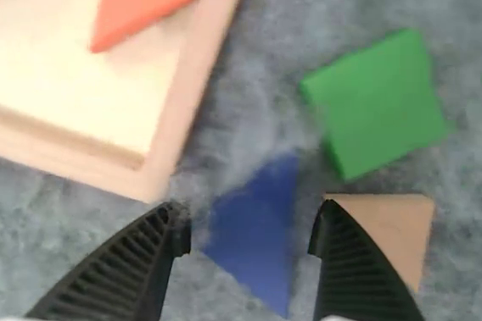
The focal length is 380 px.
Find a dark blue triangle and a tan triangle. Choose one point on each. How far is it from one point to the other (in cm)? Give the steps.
Dark blue triangle: pixel (257, 232), depth ≈ 13.1 cm
Tan triangle: pixel (393, 229), depth ≈ 12.5 cm
Gap across the image ≈ 4.4 cm
Depth gap = 13.1 - 12.5 = 0.6 cm
Straight-line distance = √(gap across the image² + depth gap²) = √(4.4² + 0.6²) = 4.4 cm
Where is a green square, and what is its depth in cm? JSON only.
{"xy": [375, 101], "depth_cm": 11.3}
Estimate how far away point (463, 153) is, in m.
0.126
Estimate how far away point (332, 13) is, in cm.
11.5
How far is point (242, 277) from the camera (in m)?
0.134
